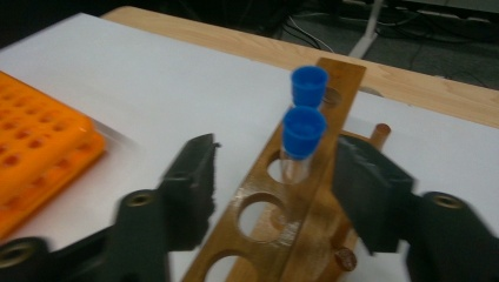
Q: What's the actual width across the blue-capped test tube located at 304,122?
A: about 1.3 centimeters
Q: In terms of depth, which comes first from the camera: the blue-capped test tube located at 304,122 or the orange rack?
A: the blue-capped test tube
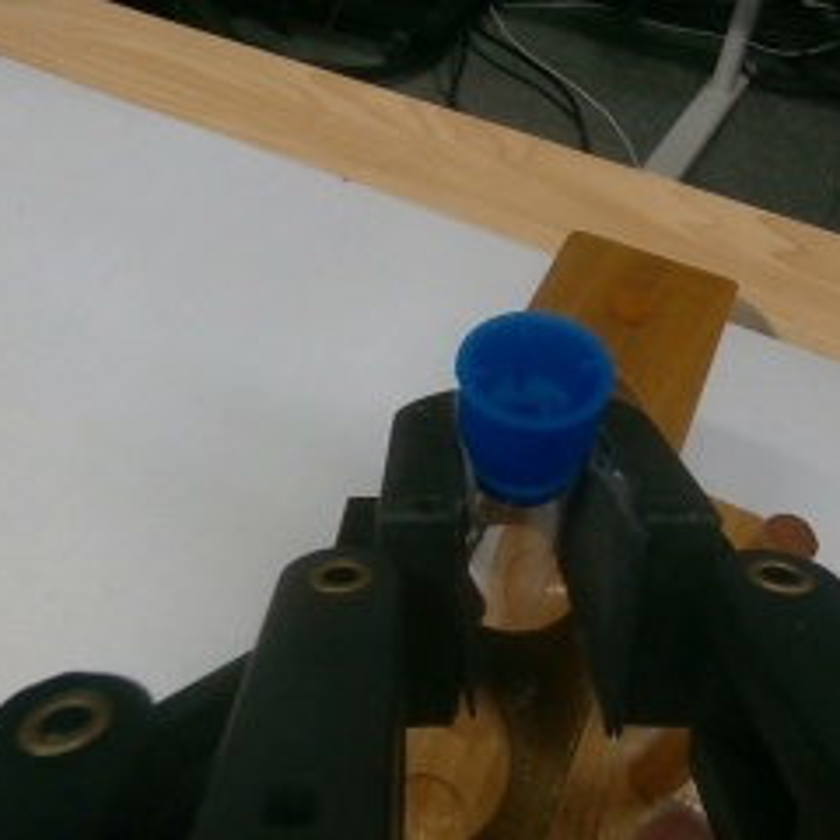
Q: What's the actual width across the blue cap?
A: about 1.3 centimeters
